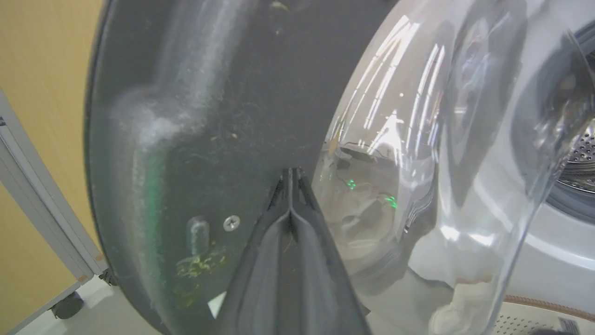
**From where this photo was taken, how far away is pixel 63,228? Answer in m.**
Looks like 0.407 metres.

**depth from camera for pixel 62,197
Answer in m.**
Pixel 62,197 sits about 0.378 metres away.

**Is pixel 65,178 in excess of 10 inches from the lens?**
Yes.

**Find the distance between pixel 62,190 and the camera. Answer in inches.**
The camera is 14.6 inches from pixel 62,190.

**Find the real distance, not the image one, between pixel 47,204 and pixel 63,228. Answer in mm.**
The distance is about 62 millimetres.

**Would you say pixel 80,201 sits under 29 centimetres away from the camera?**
No.

